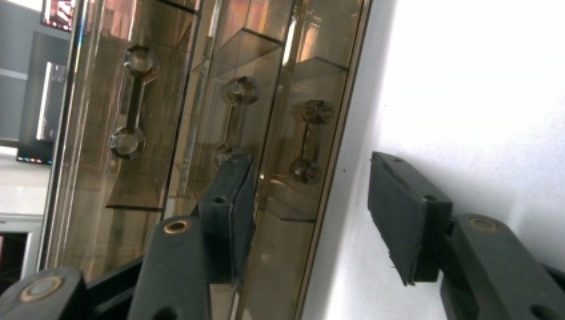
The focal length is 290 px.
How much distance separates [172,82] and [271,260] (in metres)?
0.083

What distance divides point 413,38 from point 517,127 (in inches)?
2.01

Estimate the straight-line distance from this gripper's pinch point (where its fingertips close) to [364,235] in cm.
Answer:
3.2

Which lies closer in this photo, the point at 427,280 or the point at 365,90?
the point at 427,280

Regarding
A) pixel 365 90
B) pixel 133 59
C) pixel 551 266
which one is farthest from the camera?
pixel 365 90

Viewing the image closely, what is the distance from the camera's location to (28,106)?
1.259 metres

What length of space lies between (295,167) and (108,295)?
8.0cm

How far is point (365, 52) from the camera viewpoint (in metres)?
0.128

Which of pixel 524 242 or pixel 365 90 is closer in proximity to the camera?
pixel 524 242

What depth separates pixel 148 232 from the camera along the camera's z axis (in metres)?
0.104

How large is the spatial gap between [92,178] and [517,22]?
0.133m

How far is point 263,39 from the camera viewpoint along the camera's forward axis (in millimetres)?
109

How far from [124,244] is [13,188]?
4.828 ft

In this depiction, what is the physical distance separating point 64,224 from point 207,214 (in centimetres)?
5.8

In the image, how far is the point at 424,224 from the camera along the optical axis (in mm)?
65

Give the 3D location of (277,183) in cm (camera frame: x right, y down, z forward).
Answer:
(-0.2, 1.0, 12.2)

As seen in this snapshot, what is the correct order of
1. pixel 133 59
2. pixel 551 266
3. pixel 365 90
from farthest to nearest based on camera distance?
pixel 365 90 → pixel 133 59 → pixel 551 266

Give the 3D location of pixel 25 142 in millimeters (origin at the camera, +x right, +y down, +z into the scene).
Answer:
(-1125, -80, 1257)

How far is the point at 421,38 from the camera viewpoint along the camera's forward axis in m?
0.104

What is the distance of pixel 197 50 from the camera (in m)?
0.100

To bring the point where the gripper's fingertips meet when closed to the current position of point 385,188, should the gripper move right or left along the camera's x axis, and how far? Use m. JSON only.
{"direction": "right", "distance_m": 0.020}

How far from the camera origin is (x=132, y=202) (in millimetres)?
100

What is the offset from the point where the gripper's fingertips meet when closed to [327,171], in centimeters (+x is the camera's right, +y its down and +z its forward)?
(1.1, -0.2, 1.8)

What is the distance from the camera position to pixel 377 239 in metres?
0.108

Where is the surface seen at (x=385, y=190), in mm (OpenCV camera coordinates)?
(29, 8, 83)

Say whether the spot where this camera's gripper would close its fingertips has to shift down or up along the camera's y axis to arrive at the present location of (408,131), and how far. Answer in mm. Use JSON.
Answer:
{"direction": "up", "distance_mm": 18}

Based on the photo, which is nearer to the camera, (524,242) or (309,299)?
(524,242)
